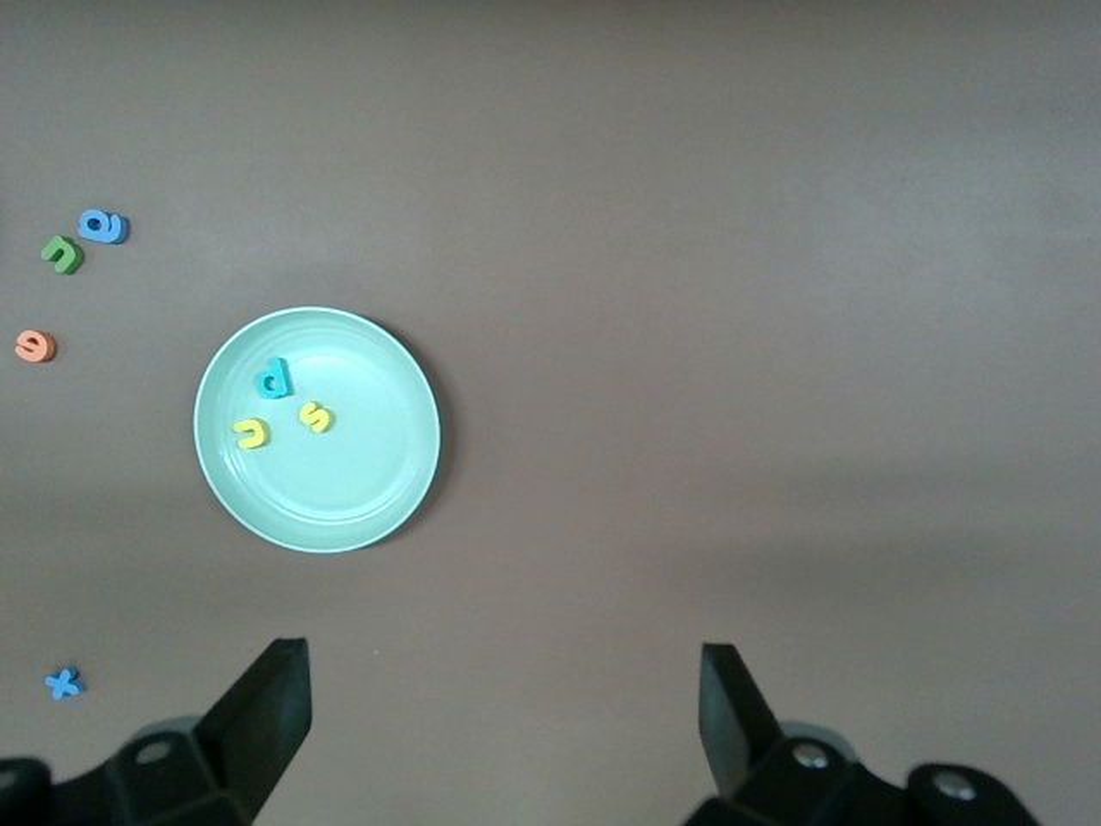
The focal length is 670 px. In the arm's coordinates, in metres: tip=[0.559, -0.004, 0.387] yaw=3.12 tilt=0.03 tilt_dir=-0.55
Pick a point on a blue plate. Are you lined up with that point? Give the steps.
Blue plate: pixel (327, 491)
Going straight down, the gripper lands at: (551, 441)
Error right in the picture ~ -0.186 m
Error up in the picture ~ -0.039 m
Picture right, in the arm's axes = (cos(yaw), sin(yaw)) = (cos(3.12), sin(3.12)) = (-1.000, 0.022)
Picture up, in the arm's axes = (-sin(yaw), cos(yaw)) = (-0.022, -1.000)
Move = error right * picture right + error up * picture up = -0.186 * (-1.000, 0.022) + (-0.039) * (-0.022, -1.000) = (0.187, 0.035) m
Goal = tip + move = (0.559, -0.004) + (0.187, 0.035) = (0.746, 0.031) m
Distance to move = sqrt(0.187**2 + 0.035**2) = 0.190 m
Lined up (within 0.02 m)? 0.190 >= 0.02, so no
